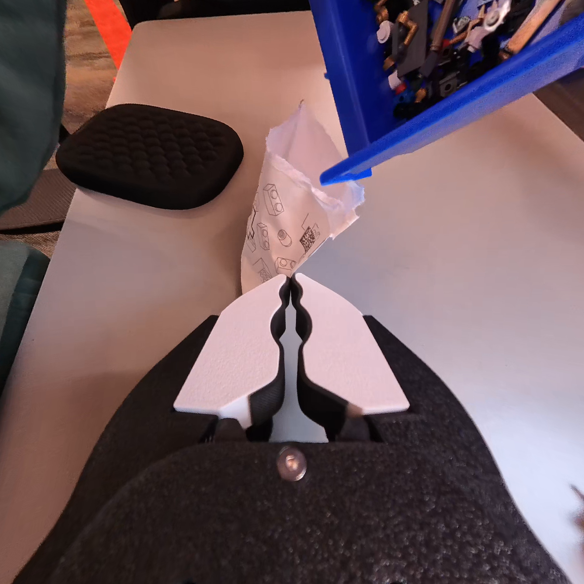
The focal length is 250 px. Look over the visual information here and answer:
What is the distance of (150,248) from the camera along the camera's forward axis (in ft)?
0.711

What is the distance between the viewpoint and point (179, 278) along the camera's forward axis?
20.3 centimetres

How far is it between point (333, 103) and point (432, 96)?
0.223 m

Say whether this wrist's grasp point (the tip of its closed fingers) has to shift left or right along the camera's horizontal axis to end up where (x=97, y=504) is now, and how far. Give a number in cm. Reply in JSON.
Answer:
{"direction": "left", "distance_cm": 3.7}

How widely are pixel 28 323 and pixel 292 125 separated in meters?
0.236

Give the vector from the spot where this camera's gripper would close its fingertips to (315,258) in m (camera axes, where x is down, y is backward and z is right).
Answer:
(-0.021, -0.067, 0.021)

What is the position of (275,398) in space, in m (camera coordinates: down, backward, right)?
(0.031, -0.072, -0.005)

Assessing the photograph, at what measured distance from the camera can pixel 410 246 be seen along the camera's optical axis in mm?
216

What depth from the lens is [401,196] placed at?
243 millimetres

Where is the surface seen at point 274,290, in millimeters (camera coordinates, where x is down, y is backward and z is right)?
(-1, -111, -8)

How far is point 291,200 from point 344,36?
98 mm

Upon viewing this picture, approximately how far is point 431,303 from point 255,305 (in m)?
0.154

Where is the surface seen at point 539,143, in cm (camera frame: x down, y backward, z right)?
(-16.9, -27.9, 28.1)

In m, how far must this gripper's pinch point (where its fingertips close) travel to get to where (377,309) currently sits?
0.084

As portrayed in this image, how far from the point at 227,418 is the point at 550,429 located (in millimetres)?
207

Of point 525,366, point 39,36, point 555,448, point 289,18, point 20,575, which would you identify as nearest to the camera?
point 20,575

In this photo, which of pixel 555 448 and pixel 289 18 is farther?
pixel 289 18

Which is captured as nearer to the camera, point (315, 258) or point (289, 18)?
point (315, 258)

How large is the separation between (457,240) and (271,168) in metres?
0.185

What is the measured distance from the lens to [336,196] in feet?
0.395

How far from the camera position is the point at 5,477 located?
143 mm

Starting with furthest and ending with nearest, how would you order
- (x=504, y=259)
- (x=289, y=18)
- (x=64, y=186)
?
(x=289, y=18) → (x=64, y=186) → (x=504, y=259)

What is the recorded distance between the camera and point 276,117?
0.999 feet

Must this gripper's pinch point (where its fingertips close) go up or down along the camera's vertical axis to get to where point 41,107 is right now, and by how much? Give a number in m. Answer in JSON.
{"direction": "up", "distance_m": 0.098}

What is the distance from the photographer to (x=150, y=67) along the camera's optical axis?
363 mm

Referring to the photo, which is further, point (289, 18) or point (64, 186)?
point (289, 18)

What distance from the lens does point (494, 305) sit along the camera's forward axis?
0.624ft
